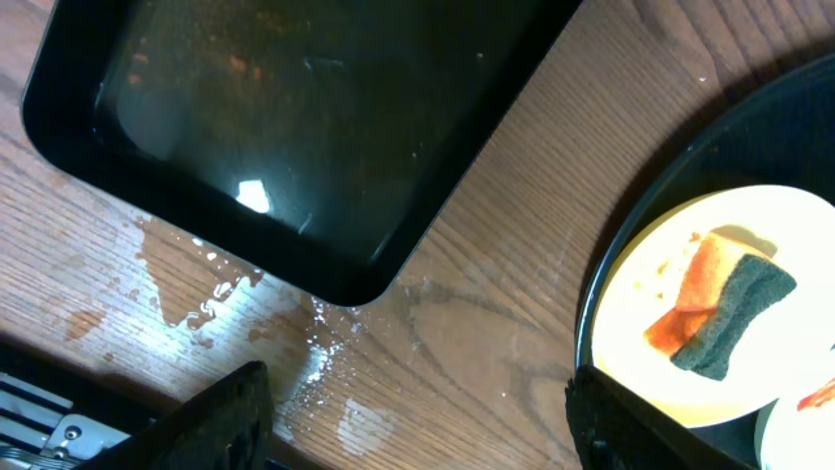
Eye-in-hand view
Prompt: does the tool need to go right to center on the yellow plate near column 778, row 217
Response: Yes

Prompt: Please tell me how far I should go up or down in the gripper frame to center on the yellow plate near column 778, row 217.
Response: Down: 3.4 cm

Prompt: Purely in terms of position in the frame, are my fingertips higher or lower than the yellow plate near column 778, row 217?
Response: Lower

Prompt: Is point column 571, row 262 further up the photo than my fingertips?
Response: Yes

